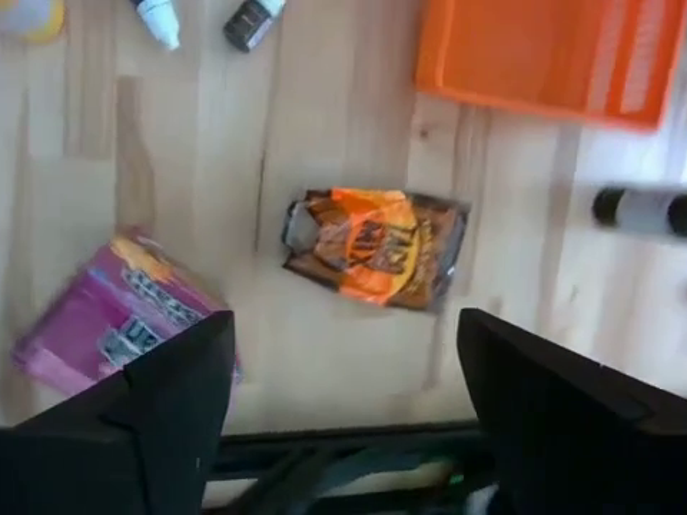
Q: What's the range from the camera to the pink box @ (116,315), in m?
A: 0.152
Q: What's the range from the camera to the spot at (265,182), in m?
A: 0.281
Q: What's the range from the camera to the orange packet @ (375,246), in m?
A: 0.301
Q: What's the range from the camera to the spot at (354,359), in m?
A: 0.321
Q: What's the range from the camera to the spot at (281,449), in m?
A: 0.302
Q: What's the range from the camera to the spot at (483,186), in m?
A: 0.326
